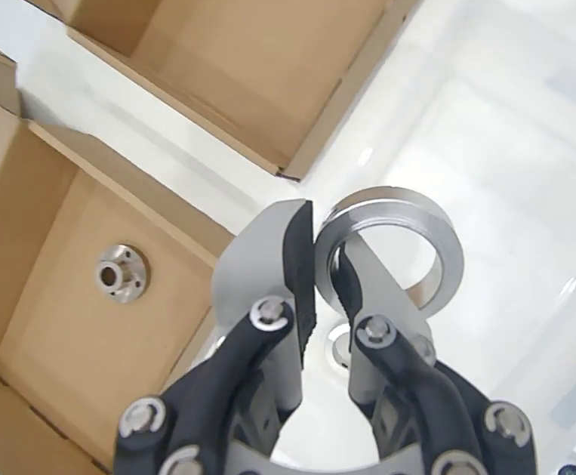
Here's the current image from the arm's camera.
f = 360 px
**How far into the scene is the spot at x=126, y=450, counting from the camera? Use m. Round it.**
0.07 metres

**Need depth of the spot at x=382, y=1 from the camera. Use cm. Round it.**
28 centimetres

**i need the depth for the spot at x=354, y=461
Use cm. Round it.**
32 centimetres

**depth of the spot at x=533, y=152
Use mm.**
261 millimetres

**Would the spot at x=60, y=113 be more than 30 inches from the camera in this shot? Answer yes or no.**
No

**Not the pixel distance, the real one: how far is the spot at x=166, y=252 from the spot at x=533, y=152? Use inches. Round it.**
13 inches

